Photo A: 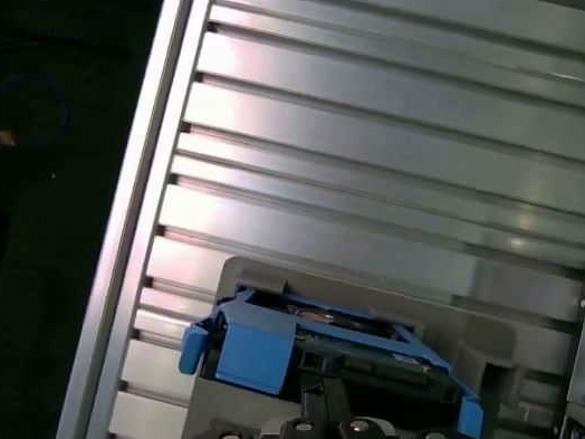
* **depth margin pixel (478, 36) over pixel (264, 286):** 1.7 inches
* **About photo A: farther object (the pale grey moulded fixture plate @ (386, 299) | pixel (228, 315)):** the pale grey moulded fixture plate @ (386, 299)
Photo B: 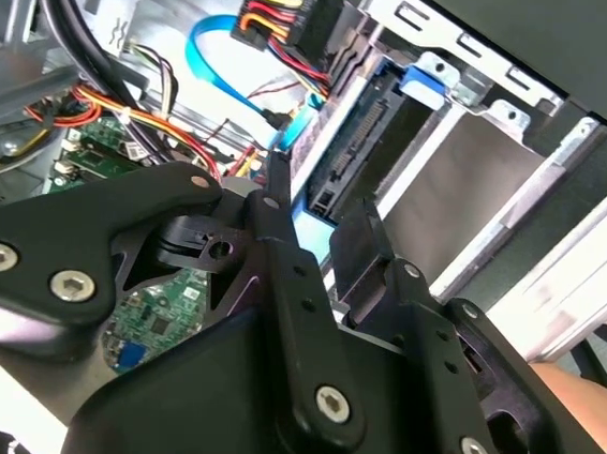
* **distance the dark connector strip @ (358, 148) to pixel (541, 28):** 3.0 inches
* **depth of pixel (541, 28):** 5.5 inches
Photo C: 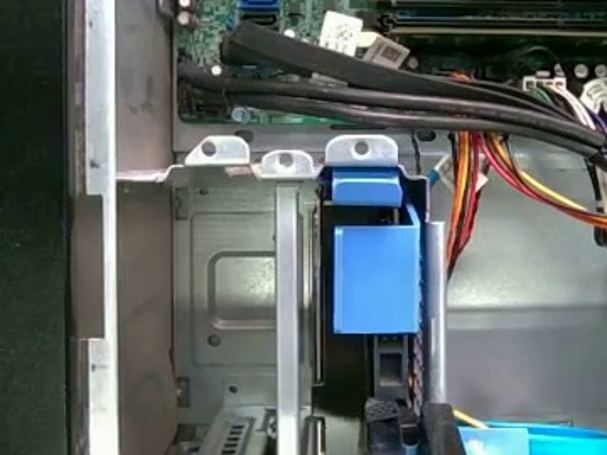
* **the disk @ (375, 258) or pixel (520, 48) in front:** the disk @ (375, 258)
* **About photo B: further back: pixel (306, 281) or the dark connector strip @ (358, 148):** the dark connector strip @ (358, 148)
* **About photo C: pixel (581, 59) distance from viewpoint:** 11.3 inches
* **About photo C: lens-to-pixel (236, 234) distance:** 12.6 inches
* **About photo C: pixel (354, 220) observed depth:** 6.4 inches
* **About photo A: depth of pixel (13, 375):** 44.8 inches
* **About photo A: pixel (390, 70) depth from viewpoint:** 12.9 inches
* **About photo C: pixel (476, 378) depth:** 12.7 inches
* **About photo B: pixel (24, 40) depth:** 8.1 inches
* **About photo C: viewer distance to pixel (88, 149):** 6.0 inches
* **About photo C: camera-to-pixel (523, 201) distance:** 12.4 inches
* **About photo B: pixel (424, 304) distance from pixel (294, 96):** 9.4 inches
